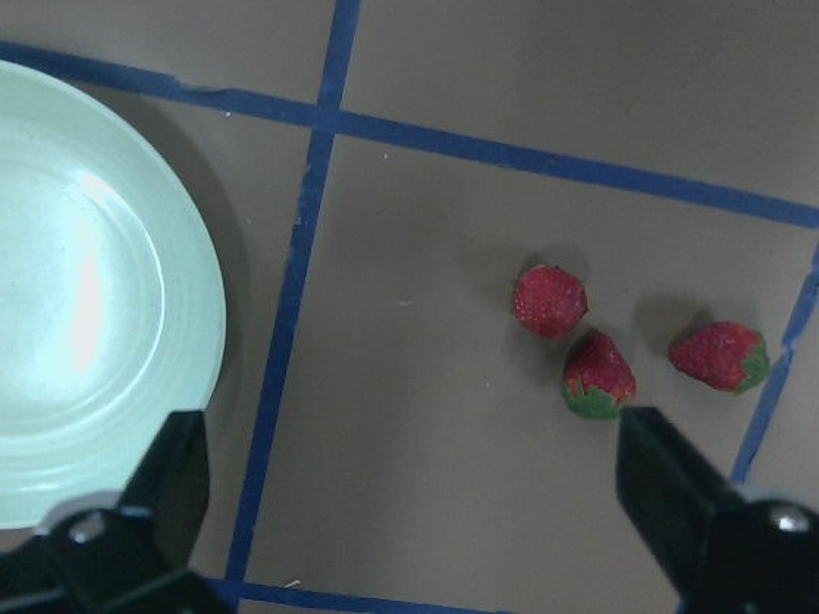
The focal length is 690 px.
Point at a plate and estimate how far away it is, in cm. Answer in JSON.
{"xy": [53, 298], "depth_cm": 28.8}
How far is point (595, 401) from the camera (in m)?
0.295
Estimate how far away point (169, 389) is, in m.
0.292
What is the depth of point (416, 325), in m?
0.310
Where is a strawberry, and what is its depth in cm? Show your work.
Pixel: (725, 356)
Opposite edges: (708, 383), (736, 323)
Span in pixels = sqrt((736 - 708)^2 + (383 - 323)^2) = 66 px
True span ≈ 2.9 cm
Distance = focal length * true span / span in pixels = 690 * 2.9 / 66 = 30.3 cm
